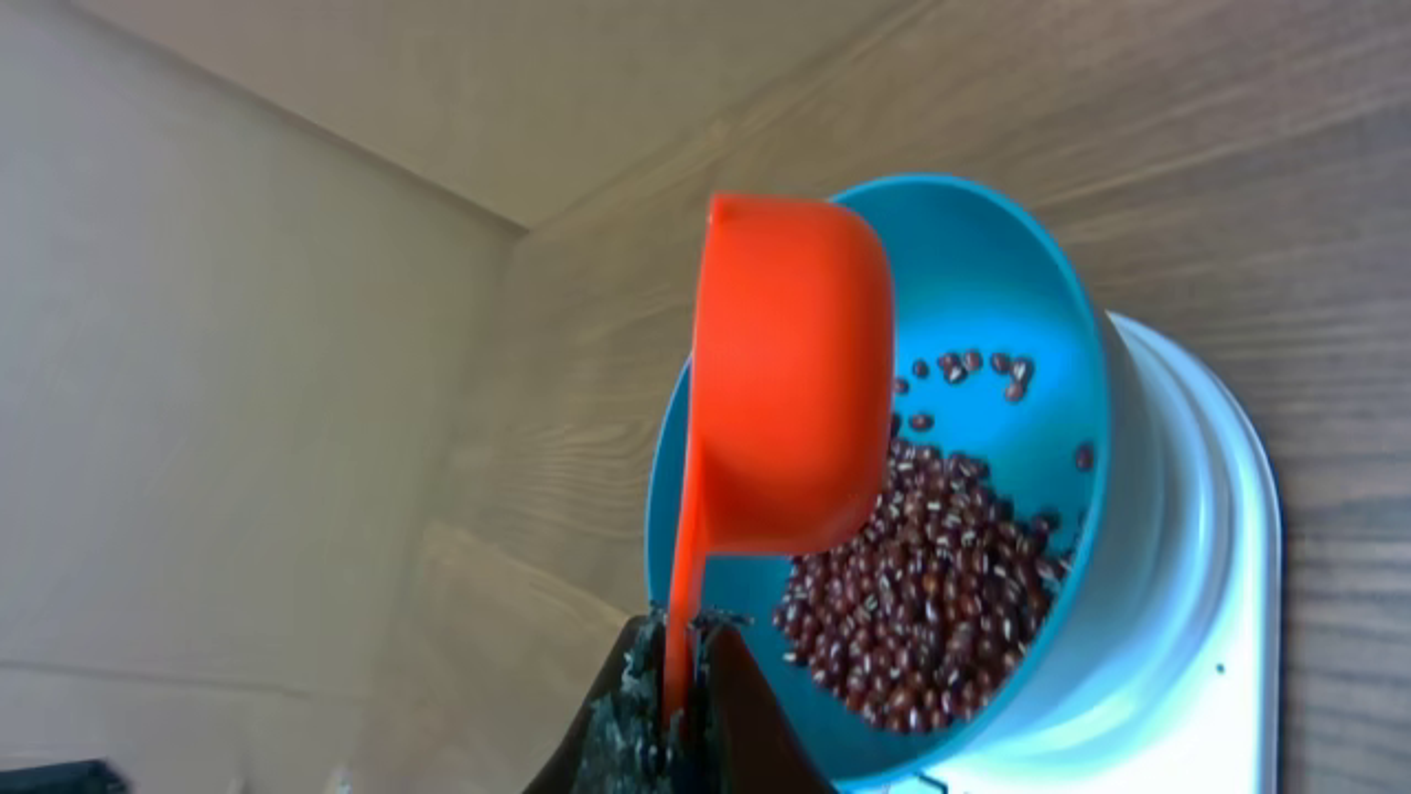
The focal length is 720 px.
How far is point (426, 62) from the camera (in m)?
0.59
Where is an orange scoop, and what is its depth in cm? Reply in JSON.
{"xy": [790, 356], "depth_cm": 9.5}
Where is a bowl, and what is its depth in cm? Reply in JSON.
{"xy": [993, 296], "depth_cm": 22.9}
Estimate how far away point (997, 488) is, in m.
0.22
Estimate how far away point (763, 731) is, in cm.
6.3
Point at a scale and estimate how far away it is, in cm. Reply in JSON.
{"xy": [1178, 731], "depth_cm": 17.9}
